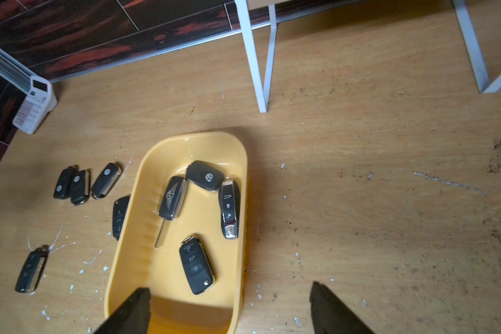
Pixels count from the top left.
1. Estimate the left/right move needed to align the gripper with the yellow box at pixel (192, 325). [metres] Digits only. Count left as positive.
+0.044
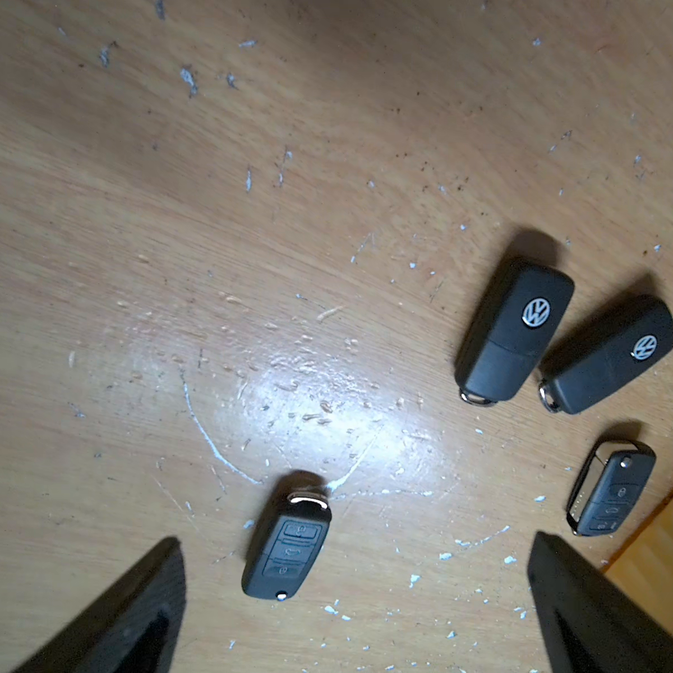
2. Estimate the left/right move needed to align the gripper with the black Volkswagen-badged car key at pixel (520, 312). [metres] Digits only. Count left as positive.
-0.073
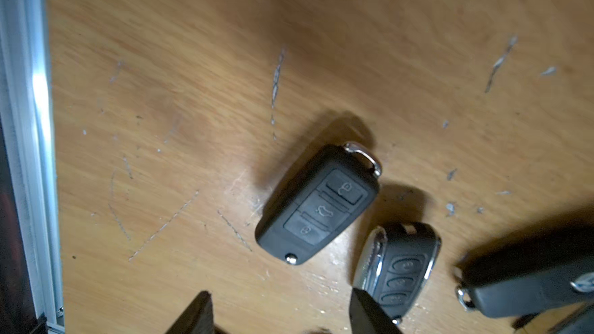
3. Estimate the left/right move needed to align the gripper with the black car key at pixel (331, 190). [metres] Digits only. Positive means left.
-0.024
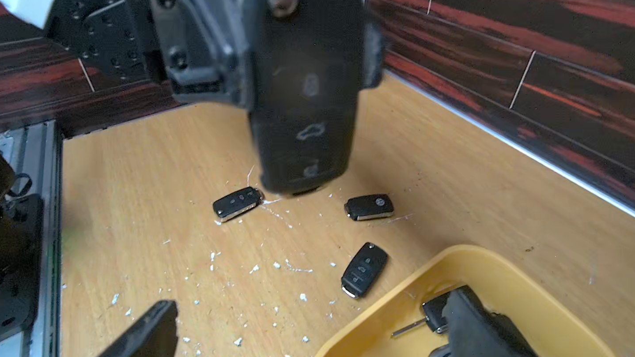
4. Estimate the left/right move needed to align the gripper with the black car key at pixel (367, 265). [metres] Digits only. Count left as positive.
-0.071
